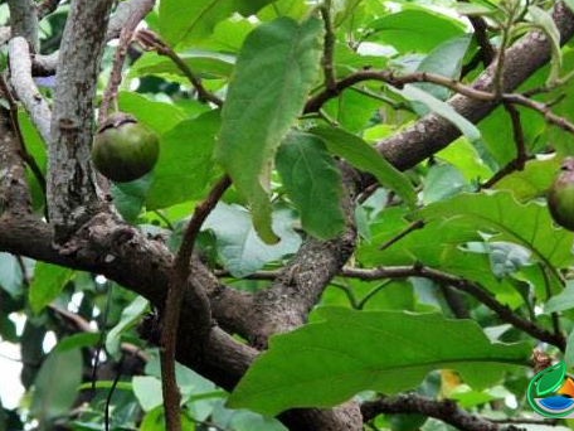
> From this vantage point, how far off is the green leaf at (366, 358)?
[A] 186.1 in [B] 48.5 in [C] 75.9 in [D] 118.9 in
[B] 48.5 in
